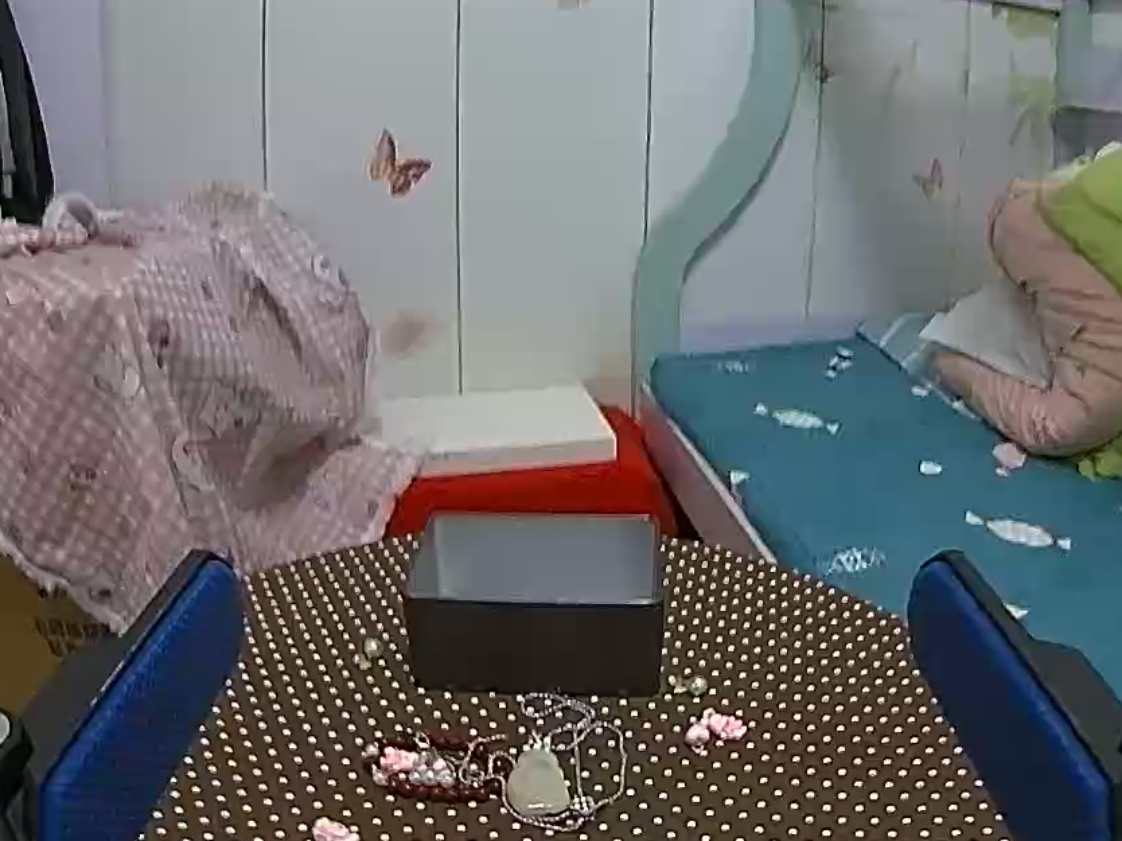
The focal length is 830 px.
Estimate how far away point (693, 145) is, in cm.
174.2
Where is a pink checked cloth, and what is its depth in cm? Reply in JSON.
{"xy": [116, 392], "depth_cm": 89.5}
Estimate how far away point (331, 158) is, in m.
1.615
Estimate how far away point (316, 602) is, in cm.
52.5
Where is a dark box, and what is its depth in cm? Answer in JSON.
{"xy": [511, 604], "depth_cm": 42.4}
